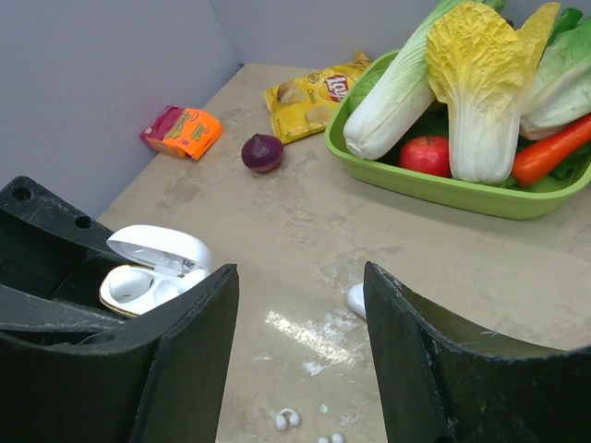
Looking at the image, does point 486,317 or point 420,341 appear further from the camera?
point 486,317

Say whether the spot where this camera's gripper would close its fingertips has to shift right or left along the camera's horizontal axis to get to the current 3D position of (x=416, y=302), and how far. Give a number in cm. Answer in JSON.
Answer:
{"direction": "right", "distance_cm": 3.2}

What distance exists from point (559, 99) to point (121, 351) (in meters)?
0.514

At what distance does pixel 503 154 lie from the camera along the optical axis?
1.370 feet

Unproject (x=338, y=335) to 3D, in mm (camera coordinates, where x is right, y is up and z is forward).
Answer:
(45, -136, 456)

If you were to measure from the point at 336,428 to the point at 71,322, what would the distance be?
0.330m

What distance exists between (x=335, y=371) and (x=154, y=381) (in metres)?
0.399

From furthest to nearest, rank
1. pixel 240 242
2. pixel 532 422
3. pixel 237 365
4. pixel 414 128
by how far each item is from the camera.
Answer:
pixel 240 242
pixel 414 128
pixel 237 365
pixel 532 422

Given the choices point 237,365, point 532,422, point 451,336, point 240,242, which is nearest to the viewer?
point 532,422

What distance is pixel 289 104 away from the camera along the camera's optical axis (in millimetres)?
713

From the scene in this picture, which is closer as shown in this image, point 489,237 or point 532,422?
point 532,422

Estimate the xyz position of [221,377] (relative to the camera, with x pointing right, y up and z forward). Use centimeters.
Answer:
(-2.7, -4.9, 11.9)

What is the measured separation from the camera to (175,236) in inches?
6.22

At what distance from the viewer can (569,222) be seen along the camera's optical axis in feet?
1.496

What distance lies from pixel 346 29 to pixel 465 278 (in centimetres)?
52.5

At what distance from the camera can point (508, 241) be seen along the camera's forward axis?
0.465 metres

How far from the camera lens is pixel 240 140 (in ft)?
2.425

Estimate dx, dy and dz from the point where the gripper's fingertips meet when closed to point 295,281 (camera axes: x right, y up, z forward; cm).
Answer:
(-1.0, -5.9, 36.9)

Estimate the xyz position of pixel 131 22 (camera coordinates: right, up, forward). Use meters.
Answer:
(-0.337, 0.403, 0.707)

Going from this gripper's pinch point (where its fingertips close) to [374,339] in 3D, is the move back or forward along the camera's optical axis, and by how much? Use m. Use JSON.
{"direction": "back", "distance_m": 0.024}

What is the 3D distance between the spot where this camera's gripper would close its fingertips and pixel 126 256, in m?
0.087

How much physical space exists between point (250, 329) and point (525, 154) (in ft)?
1.378

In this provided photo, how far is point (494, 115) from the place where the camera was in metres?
0.407

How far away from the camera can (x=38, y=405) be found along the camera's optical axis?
4.2 centimetres

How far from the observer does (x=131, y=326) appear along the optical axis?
0.083 m

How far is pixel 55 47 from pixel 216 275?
2.342 ft

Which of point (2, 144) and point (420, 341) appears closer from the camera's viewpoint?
point (420, 341)
